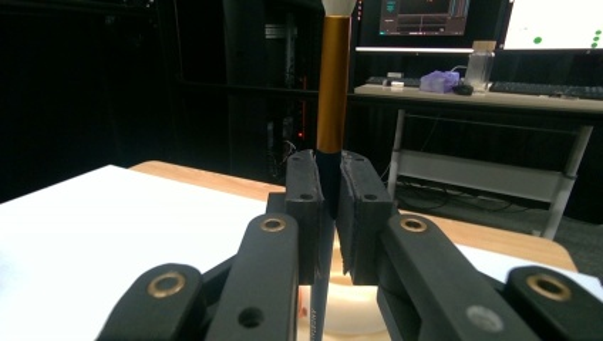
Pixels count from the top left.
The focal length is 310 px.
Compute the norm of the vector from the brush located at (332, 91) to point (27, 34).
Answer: Approximately 1392 mm
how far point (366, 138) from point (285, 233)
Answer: Approximately 1783 mm
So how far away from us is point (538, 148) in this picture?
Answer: Approximately 1363 mm
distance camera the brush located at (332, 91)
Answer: Approximately 89 mm
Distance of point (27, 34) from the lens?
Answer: Approximately 1033 mm
